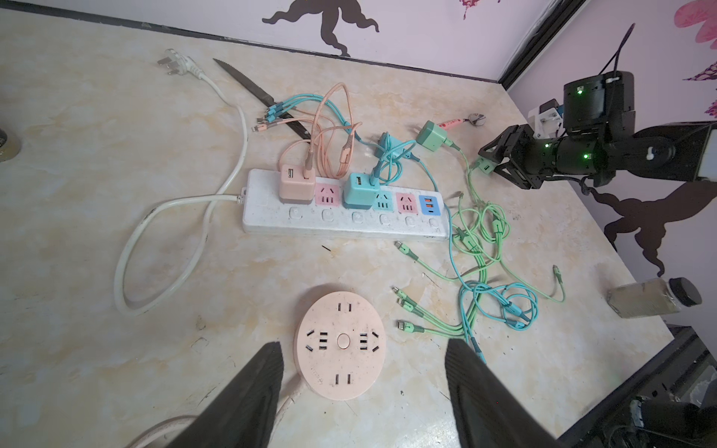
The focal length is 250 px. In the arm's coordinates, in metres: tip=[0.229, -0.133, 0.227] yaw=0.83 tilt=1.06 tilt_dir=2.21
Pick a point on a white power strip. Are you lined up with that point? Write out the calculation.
White power strip: pixel (341, 226)
Where the gripper would land if lowered vertically: (302, 372)
Gap right in the picture ≈ 0.032 m
Gap up in the picture ≈ 0.157 m
Picture right, in the arm's axes = (cos(yaw), sin(yaw)) = (cos(0.83), sin(0.83)) = (0.675, 0.738)
Picture up, in the arm's axes = (-sin(yaw), cos(yaw)) = (-0.738, 0.675)
Move = gap right × picture right + gap up × picture up = 0.032 × (0.675, 0.738) + 0.157 × (-0.738, 0.675) = (-0.094, 0.130) m
Goal = tip + move = (0.229, -0.133) + (-0.094, 0.130) = (0.135, -0.003) m
Distance to move = √((-0.094)² + 0.130²) = 0.160 m
Lined up (within 0.02 m)? 0.160 ≥ 0.02, so no
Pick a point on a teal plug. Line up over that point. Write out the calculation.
Teal plug: pixel (357, 190)
Where the gripper would land if lowered vertically: (302, 372)
Gap right in the picture ≈ 0.041 m
Gap up in the picture ≈ 0.184 m
Picture right, in the arm's axes = (cos(yaw), sin(yaw)) = (cos(0.83), sin(0.83)) = (0.675, 0.738)
Picture up, in the arm's axes = (-sin(yaw), cos(yaw)) = (-0.738, 0.675)
Move = gap right × picture right + gap up × picture up = 0.041 × (0.675, 0.738) + 0.184 × (-0.738, 0.675) = (-0.108, 0.154) m
Goal = tip + move = (0.229, -0.133) + (-0.108, 0.154) = (0.121, 0.021) m
Distance to move = √((-0.108)² + 0.154²) = 0.188 m
Lined up before moving (within 0.02 m)? 0.188 ≥ 0.02, so no
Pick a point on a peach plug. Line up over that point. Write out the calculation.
Peach plug: pixel (294, 185)
Where the gripper would land if lowered vertically: (302, 372)
Gap right in the picture ≈ -0.035 m
Gap up in the picture ≈ 0.174 m
Picture right, in the arm's axes = (cos(yaw), sin(yaw)) = (cos(0.83), sin(0.83)) = (0.675, 0.738)
Picture up, in the arm's axes = (-sin(yaw), cos(yaw)) = (-0.738, 0.675)
Move = gap right × picture right + gap up × picture up = -0.035 × (0.675, 0.738) + 0.174 × (-0.738, 0.675) = (-0.152, 0.092) m
Goal = tip + move = (0.229, -0.133) + (-0.152, 0.092) = (0.077, -0.041) m
Distance to move = √((-0.152)² + 0.092²) = 0.178 m
Lined up before moving (within 0.02 m)? 0.178 ≥ 0.02, so no
